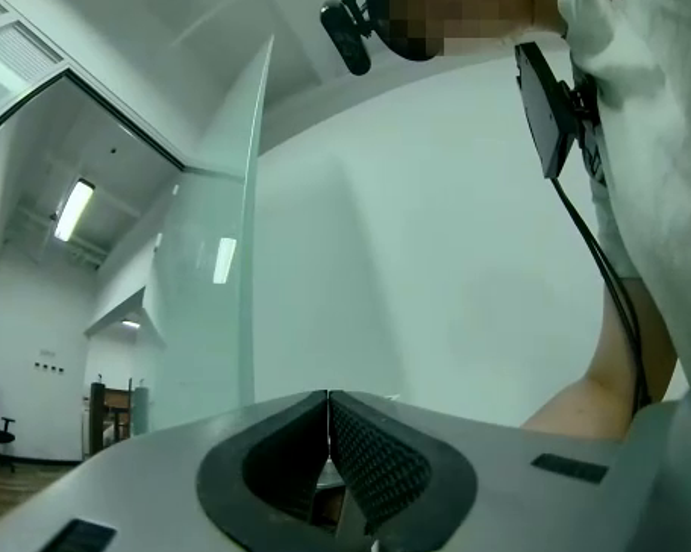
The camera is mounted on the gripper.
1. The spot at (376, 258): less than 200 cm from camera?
Yep
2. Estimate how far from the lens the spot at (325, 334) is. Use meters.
0.697 m
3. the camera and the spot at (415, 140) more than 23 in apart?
Yep
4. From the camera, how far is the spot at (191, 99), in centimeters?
115.4 cm
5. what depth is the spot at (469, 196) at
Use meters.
0.694 m
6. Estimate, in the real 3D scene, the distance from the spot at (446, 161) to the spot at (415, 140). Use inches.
7.6 in
